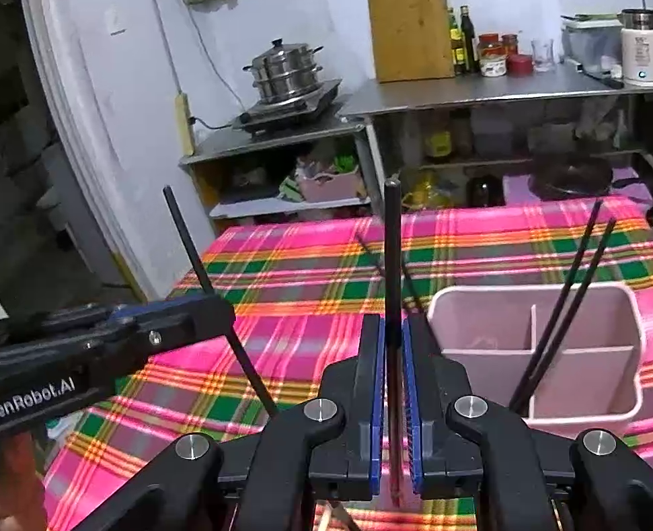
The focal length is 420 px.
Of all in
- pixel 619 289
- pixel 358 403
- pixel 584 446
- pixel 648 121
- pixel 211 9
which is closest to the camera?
pixel 584 446

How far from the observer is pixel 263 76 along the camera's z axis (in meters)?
1.394

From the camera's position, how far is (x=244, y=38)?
1644 mm

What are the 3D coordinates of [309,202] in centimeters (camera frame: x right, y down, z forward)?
(-6.4, -22.3, 148.0)

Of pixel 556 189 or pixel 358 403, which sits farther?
pixel 556 189

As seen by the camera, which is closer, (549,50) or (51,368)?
(51,368)

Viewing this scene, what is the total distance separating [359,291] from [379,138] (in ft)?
2.976

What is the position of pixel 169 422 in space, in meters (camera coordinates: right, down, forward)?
(-0.192, 0.189, 0.449)

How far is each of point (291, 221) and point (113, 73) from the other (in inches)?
34.68

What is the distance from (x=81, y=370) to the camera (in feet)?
0.349

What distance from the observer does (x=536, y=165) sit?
1.382 meters

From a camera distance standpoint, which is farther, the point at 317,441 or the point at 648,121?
the point at 648,121

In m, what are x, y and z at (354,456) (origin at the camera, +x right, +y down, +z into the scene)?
(0.004, 0.036, 0.072)

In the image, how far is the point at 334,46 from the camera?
1.562 m

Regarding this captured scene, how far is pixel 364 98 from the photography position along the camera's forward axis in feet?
4.484

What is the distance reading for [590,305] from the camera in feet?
0.850

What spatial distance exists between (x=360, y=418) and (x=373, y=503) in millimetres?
292

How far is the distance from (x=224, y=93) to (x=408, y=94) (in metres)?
0.881

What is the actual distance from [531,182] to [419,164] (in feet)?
1.495

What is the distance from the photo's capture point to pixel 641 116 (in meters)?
1.190

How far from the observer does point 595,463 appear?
0.187 ft

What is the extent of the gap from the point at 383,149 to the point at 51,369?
138.5cm

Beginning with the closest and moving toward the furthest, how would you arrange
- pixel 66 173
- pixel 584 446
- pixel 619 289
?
pixel 584 446 → pixel 619 289 → pixel 66 173
